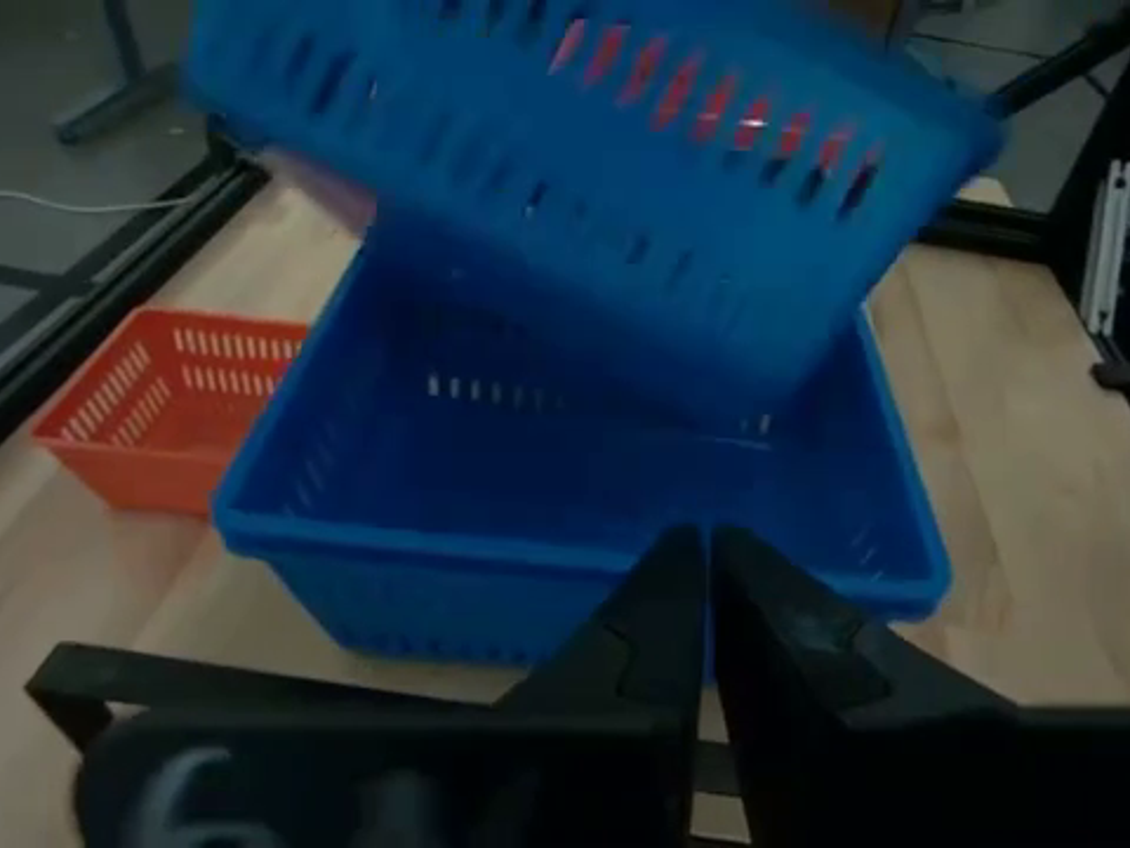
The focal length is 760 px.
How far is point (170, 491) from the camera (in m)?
0.379
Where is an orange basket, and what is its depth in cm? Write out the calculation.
Position in the image: (147, 422)
Edges: (105, 498), (208, 313)
Apparent span = √((208 - 105)² + (498 - 313)²) = 212 px
Real span ≈ 11.7 cm
Distance from the camera = focal length × real span / apparent span = 760 × 11.7 / 212 = 41.9 cm
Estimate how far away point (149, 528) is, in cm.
38.8
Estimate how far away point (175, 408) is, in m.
0.450
